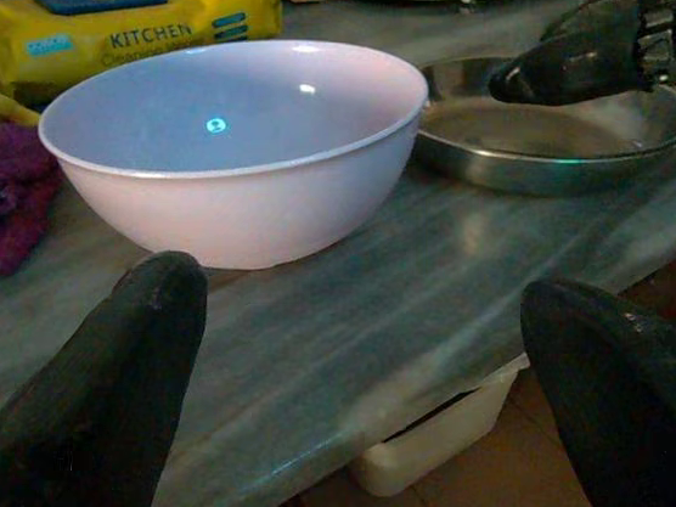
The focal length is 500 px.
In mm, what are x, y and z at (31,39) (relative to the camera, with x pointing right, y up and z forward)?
(-204, 143, 323)

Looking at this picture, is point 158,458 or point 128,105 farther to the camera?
point 128,105

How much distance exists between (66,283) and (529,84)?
0.795 feet

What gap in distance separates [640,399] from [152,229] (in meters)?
0.135

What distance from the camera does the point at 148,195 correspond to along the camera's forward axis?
0.462ft

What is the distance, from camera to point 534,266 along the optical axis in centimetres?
19.9

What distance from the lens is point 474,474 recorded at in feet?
2.838

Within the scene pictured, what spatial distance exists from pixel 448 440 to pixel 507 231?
706mm

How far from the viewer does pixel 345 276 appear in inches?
7.78

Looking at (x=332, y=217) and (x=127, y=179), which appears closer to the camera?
(x=127, y=179)

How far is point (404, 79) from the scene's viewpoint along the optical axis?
20.2 centimetres

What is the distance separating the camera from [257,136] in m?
0.241

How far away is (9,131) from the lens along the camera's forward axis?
0.235 m

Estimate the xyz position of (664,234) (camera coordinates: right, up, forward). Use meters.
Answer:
(0.142, 0.008, 0.215)

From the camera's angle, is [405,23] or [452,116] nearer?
[452,116]

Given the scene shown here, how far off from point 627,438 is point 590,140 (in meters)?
0.240

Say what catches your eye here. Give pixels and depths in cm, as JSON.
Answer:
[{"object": "bowl", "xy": [242, 147], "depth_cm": 23.8}]

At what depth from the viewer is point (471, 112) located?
30.5 centimetres
